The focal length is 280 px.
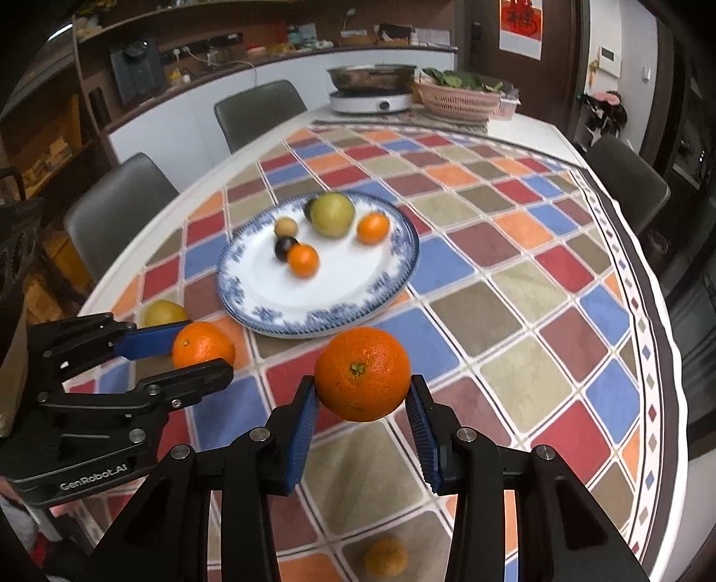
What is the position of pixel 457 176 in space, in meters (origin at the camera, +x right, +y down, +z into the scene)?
(0.150, -0.209, 0.381)

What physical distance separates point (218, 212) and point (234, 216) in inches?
1.80

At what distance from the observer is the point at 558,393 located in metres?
0.178

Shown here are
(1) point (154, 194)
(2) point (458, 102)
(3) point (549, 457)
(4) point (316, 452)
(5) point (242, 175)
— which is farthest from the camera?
(1) point (154, 194)

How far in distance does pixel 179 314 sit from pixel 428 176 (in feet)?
1.244

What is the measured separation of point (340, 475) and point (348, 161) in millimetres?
454

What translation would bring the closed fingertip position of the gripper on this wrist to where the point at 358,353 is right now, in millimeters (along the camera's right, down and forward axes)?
(-3, -19, -24)

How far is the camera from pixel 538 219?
1.023 feet

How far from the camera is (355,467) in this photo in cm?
16.5

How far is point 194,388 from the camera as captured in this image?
111mm

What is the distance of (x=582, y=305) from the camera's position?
0.739 feet

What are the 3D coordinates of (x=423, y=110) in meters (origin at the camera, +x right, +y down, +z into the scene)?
(0.184, -0.594, 0.659)

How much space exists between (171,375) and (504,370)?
22.4 centimetres

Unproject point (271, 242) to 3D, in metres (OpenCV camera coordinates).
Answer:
(-0.106, -0.077, 0.304)

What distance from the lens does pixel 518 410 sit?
17.6 centimetres

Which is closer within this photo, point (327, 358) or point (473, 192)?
point (327, 358)

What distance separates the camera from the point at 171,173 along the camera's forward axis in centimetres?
78.8

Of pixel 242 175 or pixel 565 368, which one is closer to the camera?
pixel 565 368

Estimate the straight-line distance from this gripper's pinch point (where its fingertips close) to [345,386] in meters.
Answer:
0.029

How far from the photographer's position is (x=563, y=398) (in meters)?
0.175

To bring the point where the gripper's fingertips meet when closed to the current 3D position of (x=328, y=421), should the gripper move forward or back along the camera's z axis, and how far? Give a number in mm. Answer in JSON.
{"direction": "forward", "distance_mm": 57}

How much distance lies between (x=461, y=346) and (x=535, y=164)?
1.580 ft

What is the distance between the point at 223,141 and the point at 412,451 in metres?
1.324

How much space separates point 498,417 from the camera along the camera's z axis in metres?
0.175

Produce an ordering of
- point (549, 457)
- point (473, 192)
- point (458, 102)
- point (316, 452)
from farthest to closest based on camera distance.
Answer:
1. point (458, 102)
2. point (473, 192)
3. point (316, 452)
4. point (549, 457)

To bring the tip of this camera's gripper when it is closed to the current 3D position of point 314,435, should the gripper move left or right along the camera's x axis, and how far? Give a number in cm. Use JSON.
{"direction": "left", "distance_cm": 3.5}

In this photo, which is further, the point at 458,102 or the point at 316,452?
the point at 458,102
